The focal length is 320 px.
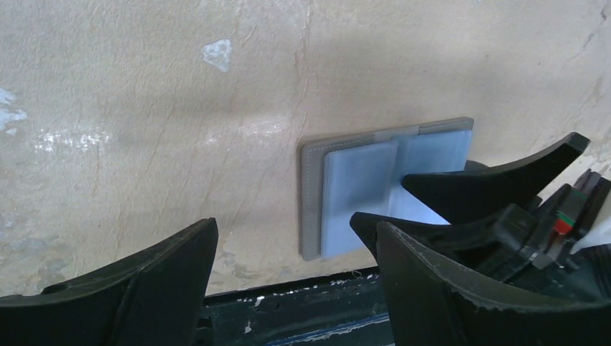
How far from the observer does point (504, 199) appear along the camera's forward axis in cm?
20.9

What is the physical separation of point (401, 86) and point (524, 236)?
0.461ft

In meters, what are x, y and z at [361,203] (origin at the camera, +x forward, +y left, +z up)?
(0.254, -0.044, -0.025)

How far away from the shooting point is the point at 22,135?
163 millimetres

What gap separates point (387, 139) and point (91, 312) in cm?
21.7

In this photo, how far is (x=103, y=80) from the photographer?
0.542 ft

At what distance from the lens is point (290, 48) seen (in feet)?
0.635

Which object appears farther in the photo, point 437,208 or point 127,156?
point 437,208

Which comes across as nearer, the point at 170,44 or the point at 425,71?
the point at 170,44

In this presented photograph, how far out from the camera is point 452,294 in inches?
2.81

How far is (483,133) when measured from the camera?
0.289 meters

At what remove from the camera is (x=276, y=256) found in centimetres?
26.0

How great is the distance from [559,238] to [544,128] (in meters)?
0.247

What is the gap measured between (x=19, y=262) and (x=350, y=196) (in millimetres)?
213

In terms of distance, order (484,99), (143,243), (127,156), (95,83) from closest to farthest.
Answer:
1. (95,83)
2. (127,156)
3. (143,243)
4. (484,99)

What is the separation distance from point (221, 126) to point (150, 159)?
46 millimetres

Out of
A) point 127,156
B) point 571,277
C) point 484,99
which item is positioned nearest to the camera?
point 571,277

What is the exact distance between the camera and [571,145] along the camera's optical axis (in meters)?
0.171

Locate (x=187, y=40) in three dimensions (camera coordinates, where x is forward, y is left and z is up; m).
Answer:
(0.172, 0.063, 0.071)

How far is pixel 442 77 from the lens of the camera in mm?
244

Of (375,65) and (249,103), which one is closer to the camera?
(249,103)

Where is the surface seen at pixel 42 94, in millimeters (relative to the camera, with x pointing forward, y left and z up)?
(159, 129, 39)

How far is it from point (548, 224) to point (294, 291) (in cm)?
20.4
